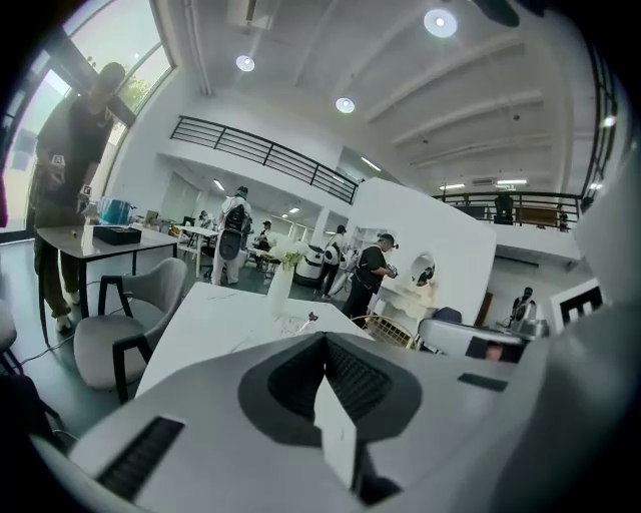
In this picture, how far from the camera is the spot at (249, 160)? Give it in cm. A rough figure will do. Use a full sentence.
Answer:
The distance from the camera to the spot at (249, 160) is 339 centimeters.
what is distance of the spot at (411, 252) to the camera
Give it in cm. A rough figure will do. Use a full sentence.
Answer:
The spot at (411, 252) lies at roughly 254 centimeters from the camera.
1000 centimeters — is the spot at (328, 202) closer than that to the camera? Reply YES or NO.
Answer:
YES
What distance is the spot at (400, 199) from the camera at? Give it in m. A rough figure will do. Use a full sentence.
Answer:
From the viewpoint of this photo, the spot at (400, 199) is 3.00 meters away.
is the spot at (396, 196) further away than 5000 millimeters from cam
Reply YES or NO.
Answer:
NO
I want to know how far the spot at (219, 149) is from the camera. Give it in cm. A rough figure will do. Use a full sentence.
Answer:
Along the camera's viewing axis, the spot at (219, 149) is 309 centimeters out.
